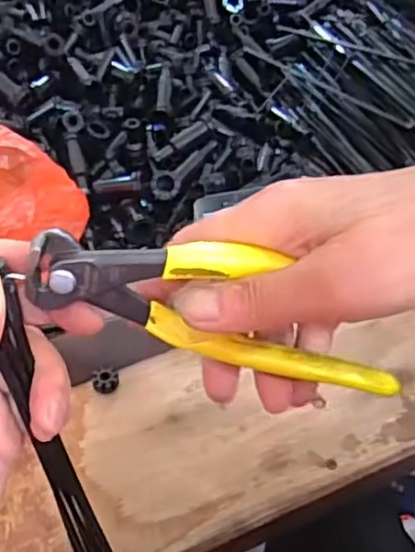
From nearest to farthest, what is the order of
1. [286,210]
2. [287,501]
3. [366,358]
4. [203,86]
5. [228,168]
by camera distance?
[286,210]
[287,501]
[366,358]
[228,168]
[203,86]

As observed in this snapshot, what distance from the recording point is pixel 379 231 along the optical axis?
21.7 cm

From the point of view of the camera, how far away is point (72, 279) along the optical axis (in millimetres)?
244

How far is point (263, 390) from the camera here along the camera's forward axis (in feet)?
0.922

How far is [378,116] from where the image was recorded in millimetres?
679

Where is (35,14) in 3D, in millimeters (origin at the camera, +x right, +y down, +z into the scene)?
(-166, -249, 646)

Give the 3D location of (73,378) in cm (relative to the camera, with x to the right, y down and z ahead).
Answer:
(-9.8, 7.5, 46.6)

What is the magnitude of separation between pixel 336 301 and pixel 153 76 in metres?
0.512

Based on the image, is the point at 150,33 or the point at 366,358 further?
the point at 150,33

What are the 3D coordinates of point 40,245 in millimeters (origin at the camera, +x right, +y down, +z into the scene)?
(-61, -11, 239)

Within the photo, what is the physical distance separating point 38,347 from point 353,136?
50.0cm

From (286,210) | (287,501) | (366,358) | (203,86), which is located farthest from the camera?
(203,86)

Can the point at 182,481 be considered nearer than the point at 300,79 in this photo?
Yes

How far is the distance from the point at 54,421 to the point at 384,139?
513 mm

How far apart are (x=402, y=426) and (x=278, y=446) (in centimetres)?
9.1

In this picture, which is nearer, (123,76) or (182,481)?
(182,481)

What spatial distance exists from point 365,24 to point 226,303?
610 mm

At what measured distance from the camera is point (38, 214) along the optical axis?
0.494 metres

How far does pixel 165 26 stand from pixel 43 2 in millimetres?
134

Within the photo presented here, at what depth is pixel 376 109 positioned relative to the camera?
2.248 ft

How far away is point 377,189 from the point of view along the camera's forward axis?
0.735 feet

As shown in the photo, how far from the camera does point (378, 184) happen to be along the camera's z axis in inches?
8.88

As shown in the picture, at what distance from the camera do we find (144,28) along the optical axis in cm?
72.4
